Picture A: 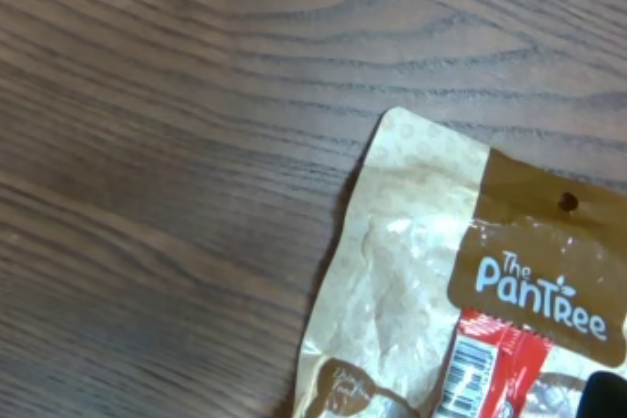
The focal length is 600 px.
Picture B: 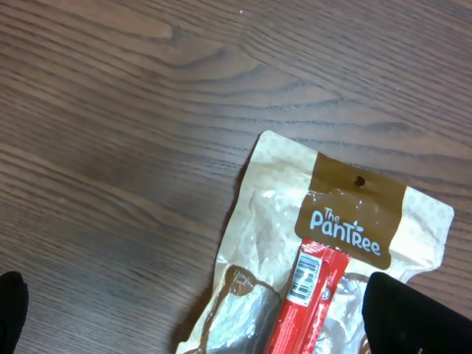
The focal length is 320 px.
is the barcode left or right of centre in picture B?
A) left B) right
B
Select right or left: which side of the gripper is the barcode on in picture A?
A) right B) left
A
